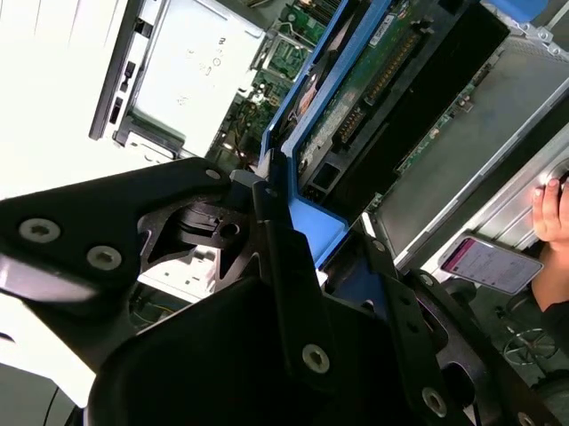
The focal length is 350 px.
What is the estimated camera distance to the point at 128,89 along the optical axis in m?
0.298

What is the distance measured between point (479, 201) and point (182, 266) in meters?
0.469

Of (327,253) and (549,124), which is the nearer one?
(327,253)

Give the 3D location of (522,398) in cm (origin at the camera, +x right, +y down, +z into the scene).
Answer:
(6.0, 4.7, 8.7)

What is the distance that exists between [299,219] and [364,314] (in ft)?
0.157

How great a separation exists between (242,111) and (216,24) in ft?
0.577

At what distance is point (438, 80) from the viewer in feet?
0.378

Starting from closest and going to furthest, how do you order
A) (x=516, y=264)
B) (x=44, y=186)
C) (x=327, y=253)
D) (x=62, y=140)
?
(x=327, y=253)
(x=62, y=140)
(x=44, y=186)
(x=516, y=264)

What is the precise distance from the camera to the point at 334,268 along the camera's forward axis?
5.16 inches

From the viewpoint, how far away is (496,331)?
176.0cm

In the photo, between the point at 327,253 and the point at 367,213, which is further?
the point at 367,213

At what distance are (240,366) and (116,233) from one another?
0.037 m

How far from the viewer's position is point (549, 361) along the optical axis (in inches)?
67.32

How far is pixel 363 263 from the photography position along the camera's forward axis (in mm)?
120

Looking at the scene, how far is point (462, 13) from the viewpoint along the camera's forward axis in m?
0.107

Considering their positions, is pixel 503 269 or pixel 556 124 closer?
pixel 556 124

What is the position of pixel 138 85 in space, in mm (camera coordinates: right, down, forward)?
(-124, -109, 301)

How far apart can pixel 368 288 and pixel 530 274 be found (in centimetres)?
63.6

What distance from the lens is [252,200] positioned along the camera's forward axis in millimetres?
115

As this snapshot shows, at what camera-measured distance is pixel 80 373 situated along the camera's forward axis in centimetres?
6.1

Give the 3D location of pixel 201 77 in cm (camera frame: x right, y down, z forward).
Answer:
(-6.9, -11.5, 30.0)

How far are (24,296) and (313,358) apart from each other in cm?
5.5

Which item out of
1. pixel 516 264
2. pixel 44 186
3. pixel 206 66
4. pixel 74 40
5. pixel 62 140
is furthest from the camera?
pixel 516 264
